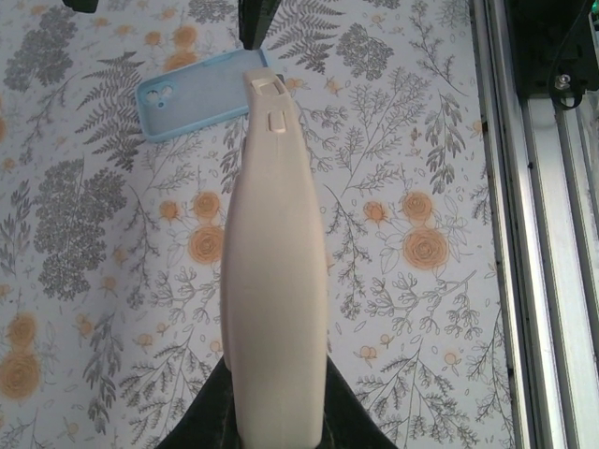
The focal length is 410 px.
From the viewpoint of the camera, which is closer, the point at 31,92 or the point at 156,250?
the point at 156,250

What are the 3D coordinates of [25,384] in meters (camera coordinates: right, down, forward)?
(-0.260, 0.153, 0.362)

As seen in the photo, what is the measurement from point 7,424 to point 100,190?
23.8cm

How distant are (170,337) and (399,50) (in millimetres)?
374

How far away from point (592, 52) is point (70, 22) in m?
0.58

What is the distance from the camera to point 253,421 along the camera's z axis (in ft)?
0.22

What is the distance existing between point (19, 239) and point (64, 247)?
5.4cm

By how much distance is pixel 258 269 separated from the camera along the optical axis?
2.51 inches

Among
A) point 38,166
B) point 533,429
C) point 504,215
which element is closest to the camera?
point 533,429

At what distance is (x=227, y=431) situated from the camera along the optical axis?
0.07 metres

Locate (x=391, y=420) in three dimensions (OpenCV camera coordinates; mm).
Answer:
(75, 161, 339)

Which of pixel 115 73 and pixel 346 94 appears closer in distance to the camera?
pixel 346 94

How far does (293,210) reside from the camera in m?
0.07

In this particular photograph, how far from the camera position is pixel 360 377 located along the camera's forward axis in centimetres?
35.0

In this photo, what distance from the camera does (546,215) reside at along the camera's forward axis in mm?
378

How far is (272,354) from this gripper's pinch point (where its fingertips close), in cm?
3.4

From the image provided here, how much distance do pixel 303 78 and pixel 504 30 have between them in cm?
21.3

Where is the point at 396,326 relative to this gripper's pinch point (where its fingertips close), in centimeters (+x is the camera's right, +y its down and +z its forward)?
(8.9, 5.5, 26.5)

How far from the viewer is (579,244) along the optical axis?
370mm

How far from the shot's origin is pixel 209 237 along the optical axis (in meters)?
0.39

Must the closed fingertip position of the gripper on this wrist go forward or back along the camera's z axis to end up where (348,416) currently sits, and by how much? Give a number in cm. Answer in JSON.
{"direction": "back", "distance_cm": 3.4}

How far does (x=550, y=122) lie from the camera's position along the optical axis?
1.323 ft

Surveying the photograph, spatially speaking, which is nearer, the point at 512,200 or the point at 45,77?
the point at 512,200

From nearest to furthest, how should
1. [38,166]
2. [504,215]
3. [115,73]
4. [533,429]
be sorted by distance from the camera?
[533,429]
[504,215]
[38,166]
[115,73]

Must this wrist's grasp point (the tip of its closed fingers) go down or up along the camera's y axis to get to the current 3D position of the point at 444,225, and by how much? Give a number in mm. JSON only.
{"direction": "up", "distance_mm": 33}

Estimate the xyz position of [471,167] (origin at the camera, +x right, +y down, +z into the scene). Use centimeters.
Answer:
(16.2, -5.4, 39.7)

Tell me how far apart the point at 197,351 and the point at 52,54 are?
0.40 meters
